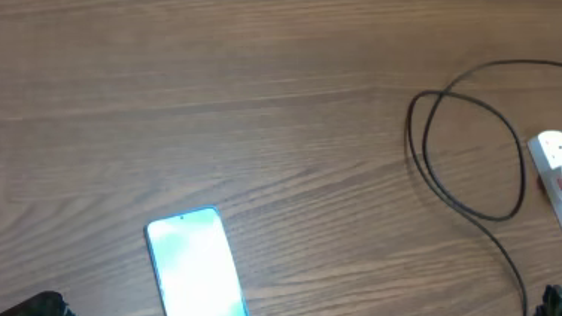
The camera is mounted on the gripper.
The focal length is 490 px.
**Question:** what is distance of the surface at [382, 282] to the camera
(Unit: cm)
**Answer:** 56.0 cm

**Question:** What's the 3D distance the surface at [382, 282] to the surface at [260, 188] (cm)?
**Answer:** 17.9 cm

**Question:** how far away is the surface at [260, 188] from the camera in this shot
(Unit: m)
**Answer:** 0.554 m

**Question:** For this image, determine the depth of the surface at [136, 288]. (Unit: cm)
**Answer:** 47.9 cm

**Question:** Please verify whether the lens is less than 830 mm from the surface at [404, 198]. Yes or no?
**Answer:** yes

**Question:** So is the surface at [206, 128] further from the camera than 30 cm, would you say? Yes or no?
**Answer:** yes

